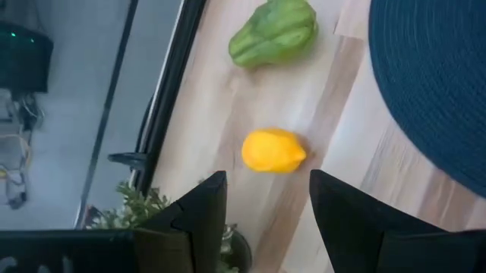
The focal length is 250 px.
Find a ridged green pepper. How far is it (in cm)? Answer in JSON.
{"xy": [274, 32], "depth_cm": 24.2}
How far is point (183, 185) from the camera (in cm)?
35.9
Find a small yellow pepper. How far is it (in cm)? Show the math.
Pixel: (274, 152)
Edge pixels: (274, 128), (274, 172)
Size in pixels = 172 - 128 = 44 px
Actual size ~ 4.6 cm
Depth = focal length * actual size / size in pixels = 250 * 4.6 / 44 = 26.1 cm
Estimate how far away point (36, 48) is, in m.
2.042
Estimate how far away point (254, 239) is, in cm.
30.7
